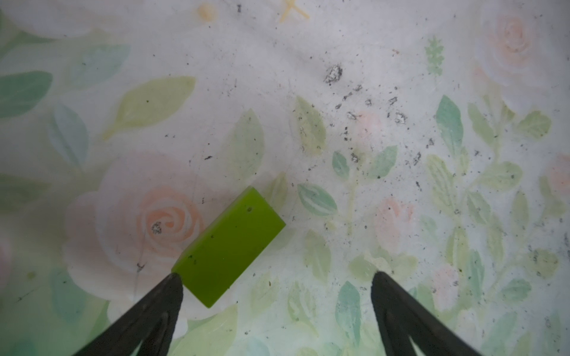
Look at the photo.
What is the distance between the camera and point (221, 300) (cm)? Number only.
13.8
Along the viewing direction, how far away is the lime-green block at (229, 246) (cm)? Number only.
11.2
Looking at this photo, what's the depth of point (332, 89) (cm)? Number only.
16.1
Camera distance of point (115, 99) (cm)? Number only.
12.7
